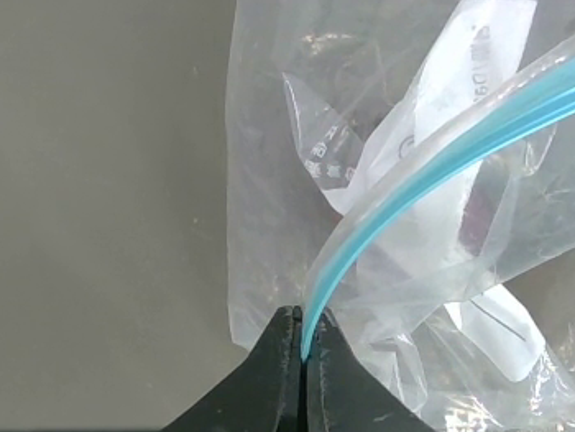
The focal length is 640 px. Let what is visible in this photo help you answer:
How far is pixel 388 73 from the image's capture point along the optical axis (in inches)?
10.33

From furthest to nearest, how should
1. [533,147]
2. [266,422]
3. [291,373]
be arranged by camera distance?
[533,147]
[291,373]
[266,422]

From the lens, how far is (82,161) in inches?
10.59

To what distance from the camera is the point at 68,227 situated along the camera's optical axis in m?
0.270

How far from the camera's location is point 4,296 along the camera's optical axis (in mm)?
271

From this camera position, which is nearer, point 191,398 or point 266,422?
point 266,422

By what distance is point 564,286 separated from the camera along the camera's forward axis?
27.0 centimetres

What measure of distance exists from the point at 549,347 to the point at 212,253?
14.8cm

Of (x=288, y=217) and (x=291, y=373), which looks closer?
(x=291, y=373)

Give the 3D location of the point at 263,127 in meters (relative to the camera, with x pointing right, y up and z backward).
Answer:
(-0.010, 0.036, -0.266)

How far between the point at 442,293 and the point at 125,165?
13.9cm

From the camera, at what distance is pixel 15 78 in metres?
0.267

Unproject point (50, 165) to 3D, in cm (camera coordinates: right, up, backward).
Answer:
(-9.9, 2.1, -26.9)

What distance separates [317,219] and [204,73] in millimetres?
76

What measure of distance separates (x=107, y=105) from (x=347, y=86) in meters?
0.099

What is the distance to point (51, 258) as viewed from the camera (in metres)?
0.271

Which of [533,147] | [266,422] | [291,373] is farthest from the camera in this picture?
[533,147]

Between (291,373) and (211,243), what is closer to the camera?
(291,373)

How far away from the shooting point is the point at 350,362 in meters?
0.110

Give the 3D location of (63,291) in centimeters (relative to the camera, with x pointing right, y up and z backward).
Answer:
(-9.5, -3.2, -27.1)

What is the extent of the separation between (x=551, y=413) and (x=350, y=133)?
147 millimetres

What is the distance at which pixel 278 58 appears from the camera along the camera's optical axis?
26.5 centimetres

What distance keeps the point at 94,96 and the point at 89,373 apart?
0.384ft
